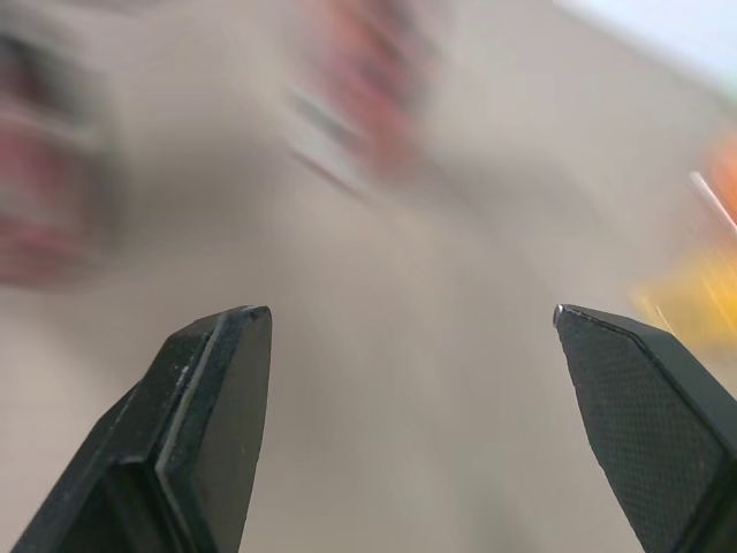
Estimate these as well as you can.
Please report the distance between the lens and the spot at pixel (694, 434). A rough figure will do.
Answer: 0.06m
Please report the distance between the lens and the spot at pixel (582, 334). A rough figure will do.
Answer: 0.09m
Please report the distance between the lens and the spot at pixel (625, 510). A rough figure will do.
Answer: 0.07m
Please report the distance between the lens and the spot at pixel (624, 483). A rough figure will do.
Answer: 0.08m
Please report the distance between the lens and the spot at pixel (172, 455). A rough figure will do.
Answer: 0.06m
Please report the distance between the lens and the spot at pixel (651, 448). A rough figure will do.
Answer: 0.07m
